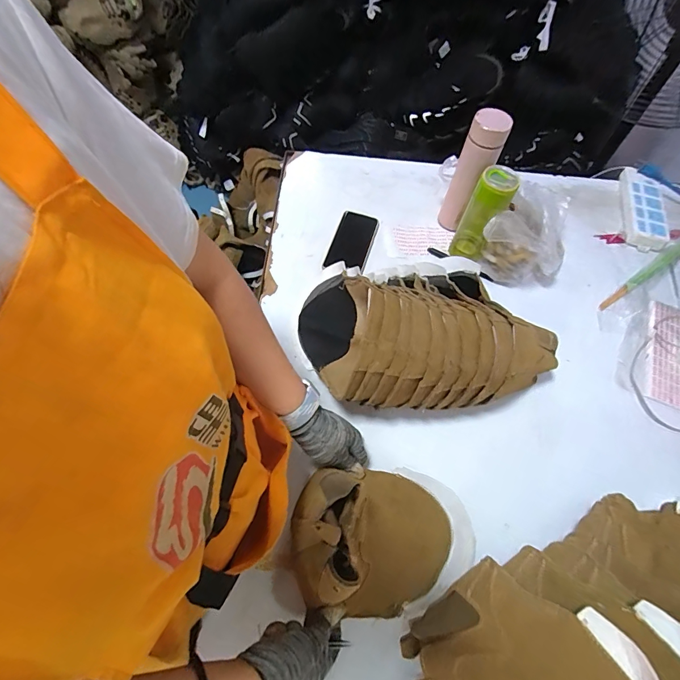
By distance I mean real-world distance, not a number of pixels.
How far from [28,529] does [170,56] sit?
2302 mm

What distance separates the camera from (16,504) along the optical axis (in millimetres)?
174

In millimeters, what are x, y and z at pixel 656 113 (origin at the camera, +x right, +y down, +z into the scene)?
(923, -660, 1151)

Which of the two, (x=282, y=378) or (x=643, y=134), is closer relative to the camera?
(x=282, y=378)

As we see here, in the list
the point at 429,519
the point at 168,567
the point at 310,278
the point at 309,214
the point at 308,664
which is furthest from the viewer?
the point at 309,214

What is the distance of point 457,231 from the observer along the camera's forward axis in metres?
0.848

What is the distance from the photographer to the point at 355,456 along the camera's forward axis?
555 millimetres

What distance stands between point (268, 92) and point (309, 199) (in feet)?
3.219

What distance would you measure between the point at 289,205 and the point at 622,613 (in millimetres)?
845

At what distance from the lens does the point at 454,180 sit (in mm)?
784

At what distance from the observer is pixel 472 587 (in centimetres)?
46.5

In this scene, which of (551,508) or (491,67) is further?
(491,67)

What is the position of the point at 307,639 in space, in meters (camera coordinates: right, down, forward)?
(-0.033, 0.306, 0.402)

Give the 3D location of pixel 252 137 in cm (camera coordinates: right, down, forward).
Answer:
(-37.8, -87.5, 170.0)

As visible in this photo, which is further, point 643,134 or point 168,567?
point 643,134

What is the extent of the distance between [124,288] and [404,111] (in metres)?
1.610

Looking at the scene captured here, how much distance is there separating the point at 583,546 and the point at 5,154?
625 mm

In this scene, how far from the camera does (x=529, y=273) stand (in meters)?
0.800

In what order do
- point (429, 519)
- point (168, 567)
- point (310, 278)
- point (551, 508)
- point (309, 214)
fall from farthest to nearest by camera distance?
point (309, 214) → point (310, 278) → point (551, 508) → point (429, 519) → point (168, 567)

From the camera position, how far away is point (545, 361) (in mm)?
633

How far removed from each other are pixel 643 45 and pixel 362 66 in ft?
3.025

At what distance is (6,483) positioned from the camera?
17.1 cm

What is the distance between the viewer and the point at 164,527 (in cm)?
25.2
